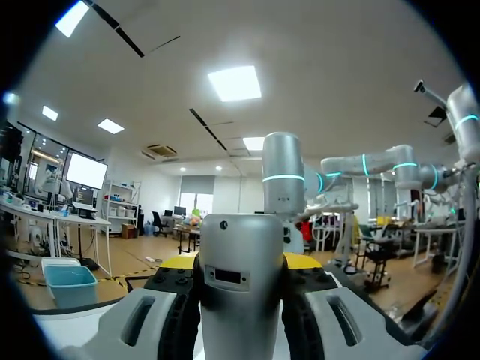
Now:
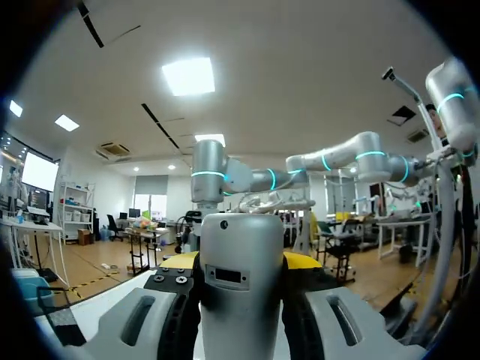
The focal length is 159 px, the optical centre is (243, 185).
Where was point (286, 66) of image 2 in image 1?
[326, 71]
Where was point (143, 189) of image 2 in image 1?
[189, 188]
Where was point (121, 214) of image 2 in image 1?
[166, 211]
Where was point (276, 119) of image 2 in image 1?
[321, 122]
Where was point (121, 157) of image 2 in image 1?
[168, 158]
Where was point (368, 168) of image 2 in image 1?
[402, 178]
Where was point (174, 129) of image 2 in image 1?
[222, 132]
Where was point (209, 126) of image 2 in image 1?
[257, 130]
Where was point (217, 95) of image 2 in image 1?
[263, 101]
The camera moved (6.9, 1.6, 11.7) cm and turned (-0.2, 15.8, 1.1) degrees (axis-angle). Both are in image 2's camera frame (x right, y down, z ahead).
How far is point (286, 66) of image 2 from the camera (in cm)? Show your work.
In image 1: (326, 71)
Lens distortion: too large to triangulate
Depth ≈ 144.9 cm
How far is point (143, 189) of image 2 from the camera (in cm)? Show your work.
In image 1: (189, 188)
Lens distortion: too large to triangulate
Depth ≈ 485.7 cm
